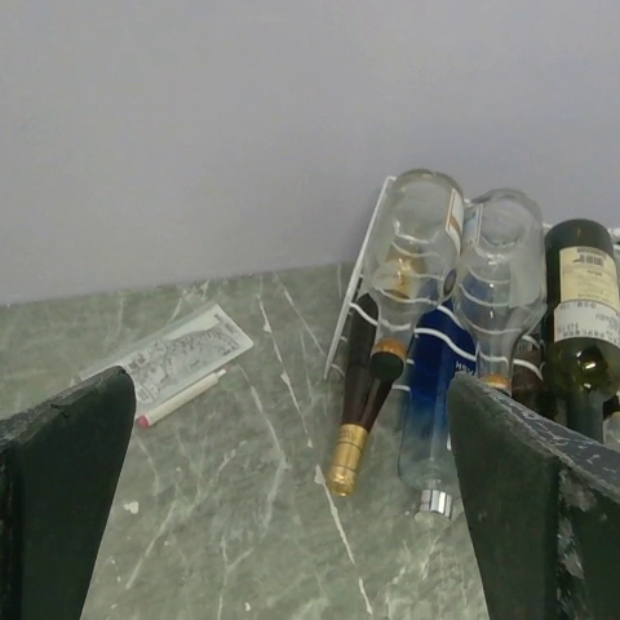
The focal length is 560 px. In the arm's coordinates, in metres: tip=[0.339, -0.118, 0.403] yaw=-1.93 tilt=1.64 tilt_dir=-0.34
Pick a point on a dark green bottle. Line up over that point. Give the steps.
Dark green bottle: at (580, 326)
Where the gripper would land: below the image
Error right in the image ≈ 0.285 m
Error up in the image ≈ 0.251 m
Image right, in the arm's axes = (cos(yaw), sin(yaw)) = (cos(-1.93), sin(-1.93)) = (-0.352, -0.936)
Image up, in the arm's axes = (-sin(yaw), cos(yaw)) = (0.936, -0.352)
Move = error right * image right + error up * image up = 0.285 * (-0.352, -0.936) + 0.251 * (0.936, -0.352) = (0.135, -0.355) m
Target = tip + move = (0.339, -0.118) + (0.135, -0.355) = (0.474, -0.473) m
Distance to move = sqrt(0.135^2 + (-0.355)^2) = 0.380 m
Already lined up (within 0.02 m)? 0.380 >= 0.02, so no
